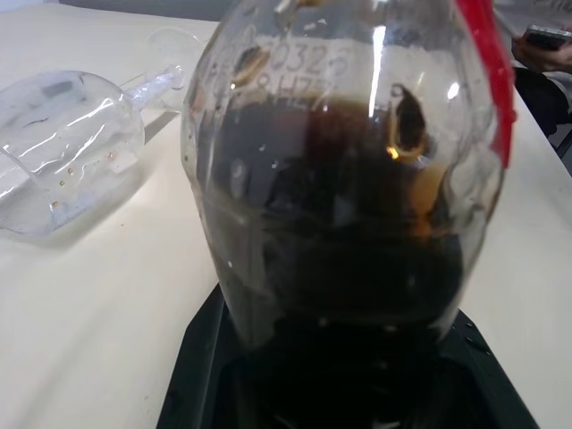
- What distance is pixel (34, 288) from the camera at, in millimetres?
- 162 mm
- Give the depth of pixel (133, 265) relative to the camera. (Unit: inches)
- 6.9 in
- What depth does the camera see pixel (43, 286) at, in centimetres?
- 16.3 cm
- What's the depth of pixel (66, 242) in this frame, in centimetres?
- 18.5 cm
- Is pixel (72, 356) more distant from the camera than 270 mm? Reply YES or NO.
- NO
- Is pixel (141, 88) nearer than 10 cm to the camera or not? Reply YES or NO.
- NO
